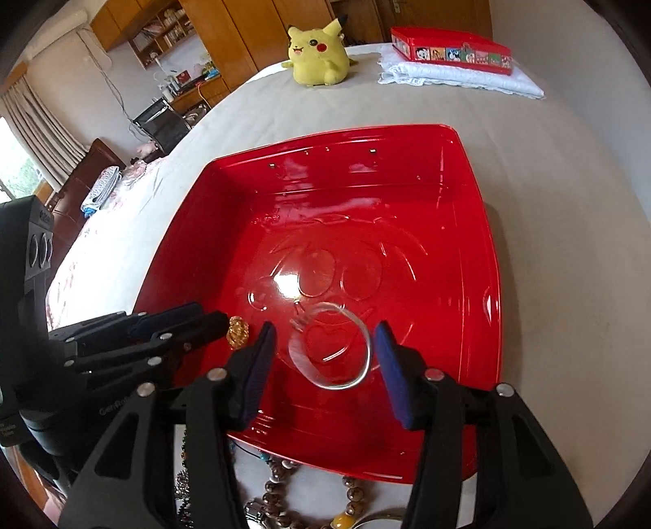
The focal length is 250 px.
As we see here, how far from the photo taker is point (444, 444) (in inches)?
1.84

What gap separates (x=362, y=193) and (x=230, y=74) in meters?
2.276

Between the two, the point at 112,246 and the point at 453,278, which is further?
the point at 112,246

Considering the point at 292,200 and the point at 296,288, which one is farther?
the point at 292,200

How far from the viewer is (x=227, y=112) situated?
524 mm

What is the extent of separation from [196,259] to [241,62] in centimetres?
218.4

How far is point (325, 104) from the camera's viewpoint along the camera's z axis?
0.374 metres

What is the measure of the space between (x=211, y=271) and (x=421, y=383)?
23.3 cm

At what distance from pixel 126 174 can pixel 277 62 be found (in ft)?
5.357

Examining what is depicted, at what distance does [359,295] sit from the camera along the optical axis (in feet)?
0.611

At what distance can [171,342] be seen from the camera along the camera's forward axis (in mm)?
104

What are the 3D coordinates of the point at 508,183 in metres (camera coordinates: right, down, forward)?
(0.186, -0.086, 0.196)

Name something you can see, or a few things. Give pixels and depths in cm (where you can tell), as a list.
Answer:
- plain beige sheet [549,243]
- curtained window [24,134]
- cluttered desk [195,87]: 168.9 cm
- yellow plush toy [317,53]: 35.4 cm
- folded white cloth [459,79]: 31.6 cm

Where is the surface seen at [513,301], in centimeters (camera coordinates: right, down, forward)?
(13.8, 2.6, 14.5)

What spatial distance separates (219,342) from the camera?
0.200 m

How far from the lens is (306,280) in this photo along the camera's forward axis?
0.677 ft

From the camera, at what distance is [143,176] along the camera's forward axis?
1484mm

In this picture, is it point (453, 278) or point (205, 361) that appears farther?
point (205, 361)
